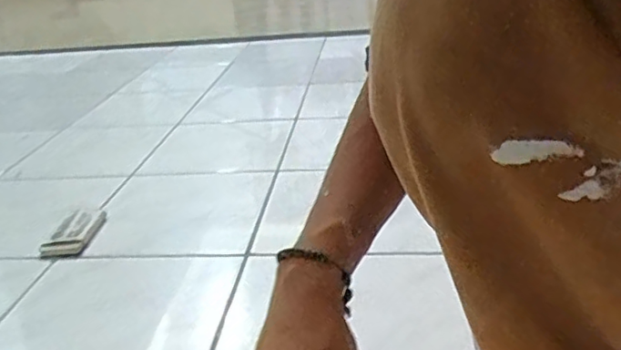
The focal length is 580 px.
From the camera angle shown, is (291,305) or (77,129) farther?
(77,129)

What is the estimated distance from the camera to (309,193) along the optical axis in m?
1.049

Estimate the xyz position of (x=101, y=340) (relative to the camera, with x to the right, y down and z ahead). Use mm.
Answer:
(-257, 203, 710)

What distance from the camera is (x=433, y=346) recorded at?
654 mm

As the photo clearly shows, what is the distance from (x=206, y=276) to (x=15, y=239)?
37.8cm

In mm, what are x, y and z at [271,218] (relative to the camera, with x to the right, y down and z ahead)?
(-64, 72, 962)

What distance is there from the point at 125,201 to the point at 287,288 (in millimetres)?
724

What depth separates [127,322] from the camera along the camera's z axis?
73.9 cm

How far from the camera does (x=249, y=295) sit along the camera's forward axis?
0.784 metres

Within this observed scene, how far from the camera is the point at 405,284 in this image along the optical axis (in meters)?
0.749

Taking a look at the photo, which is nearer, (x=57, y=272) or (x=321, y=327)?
(x=321, y=327)

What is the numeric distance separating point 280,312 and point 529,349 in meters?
0.171

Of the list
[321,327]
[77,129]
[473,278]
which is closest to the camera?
[473,278]

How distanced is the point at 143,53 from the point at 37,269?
1.388 meters

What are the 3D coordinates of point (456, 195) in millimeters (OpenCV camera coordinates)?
(57, 8, 226)

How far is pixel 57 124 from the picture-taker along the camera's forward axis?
151.2 cm

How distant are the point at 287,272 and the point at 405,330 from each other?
0.322 m

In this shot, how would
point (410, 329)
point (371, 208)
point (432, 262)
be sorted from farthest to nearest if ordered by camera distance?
point (432, 262) > point (410, 329) > point (371, 208)

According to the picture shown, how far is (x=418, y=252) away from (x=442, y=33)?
24.36 inches

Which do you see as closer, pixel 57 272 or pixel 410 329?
pixel 410 329

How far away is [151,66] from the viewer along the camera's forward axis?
1.982m

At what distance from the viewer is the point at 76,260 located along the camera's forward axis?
2.895 ft

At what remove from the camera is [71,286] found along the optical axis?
821 mm
